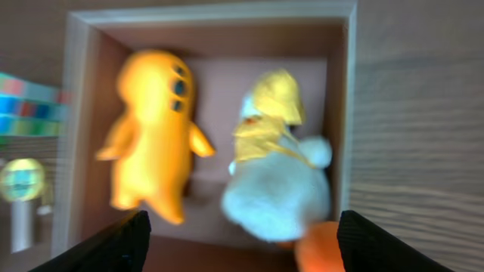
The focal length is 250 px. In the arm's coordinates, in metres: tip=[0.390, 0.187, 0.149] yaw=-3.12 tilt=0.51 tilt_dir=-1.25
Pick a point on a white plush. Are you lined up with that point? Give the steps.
White plush: pixel (276, 200)
Going straight down, the gripper lands at: (257, 193)
Gap right in the image ≈ 0.013 m
Gap up in the image ≈ -0.004 m
Image right, in the arm's axes = (cos(yaw), sin(yaw)) = (cos(-3.12), sin(-3.12)) = (-1.000, -0.022)
Image up, in the arm's axes = (-sin(yaw), cos(yaw)) = (0.022, -1.000)
Move = gap right × image right + gap up × image up = 0.013 × (-1.000, -0.022) + (-0.004) × (0.022, -1.000) = (-0.013, 0.004) m
New position = tip + move = (0.390, 0.187) + (-0.013, 0.004) = (0.377, 0.191) m
Length of the move = √((-0.013)² + 0.004²) = 0.014 m
Lined up (within 0.02 m)? 0.014 < 0.02, so yes
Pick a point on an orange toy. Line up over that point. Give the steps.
Orange toy: pixel (155, 135)
Going straight down, the gripper lands at: (257, 193)
Gap right in the image ≈ -0.085 m
Gap up in the image ≈ 0.041 m
Image right, in the arm's axes = (cos(yaw), sin(yaw)) = (cos(-3.12), sin(-3.12)) = (-1.000, -0.022)
Image up, in the arm's axes = (-sin(yaw), cos(yaw)) = (0.022, -1.000)
Move = gap right × image right + gap up × image up = -0.085 × (-1.000, -0.022) + 0.041 × (0.022, -1.000) = (0.086, -0.039) m
New position = tip + move = (0.390, 0.187) + (0.086, -0.039) = (0.476, 0.148) m
Length of the move = √(0.086² + (-0.039)²) = 0.094 m
Lined up before the move (within 0.02 m)? 0.094 ≥ 0.02, so no
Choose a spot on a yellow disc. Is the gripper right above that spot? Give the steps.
Yellow disc: pixel (23, 184)
Going straight down, the gripper lands at: (257, 193)
Gap right in the image ≈ -0.280 m
Gap up in the image ≈ -0.013 m (as if seen from straight overhead; perspective puts the point's pixel above the landing spot)
Image right, in the arm's axes = (cos(yaw), sin(yaw)) = (cos(-3.12), sin(-3.12)) = (-1.000, -0.022)
Image up, in the arm's axes = (-sin(yaw), cos(yaw)) = (0.022, -1.000)
Move = gap right × image right + gap up × image up = -0.280 × (-1.000, -0.022) + (-0.013) × (0.022, -1.000) = (0.280, 0.019) m
New position = tip + move = (0.390, 0.187) + (0.280, 0.019) = (0.670, 0.206) m
Length of the move = √(0.280² + 0.019²) = 0.281 m
Lined up (within 0.02 m)? 0.281 ≥ 0.02, so no
